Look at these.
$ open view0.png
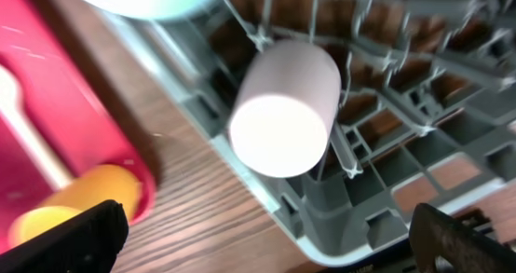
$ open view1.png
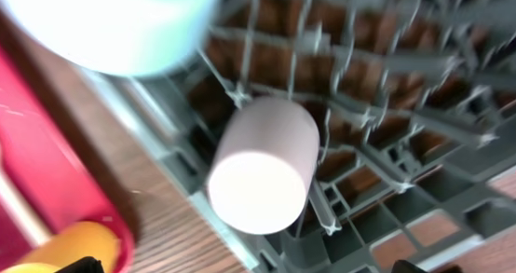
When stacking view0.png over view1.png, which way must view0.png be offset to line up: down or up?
down
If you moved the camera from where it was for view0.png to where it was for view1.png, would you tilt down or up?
up
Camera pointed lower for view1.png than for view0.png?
no
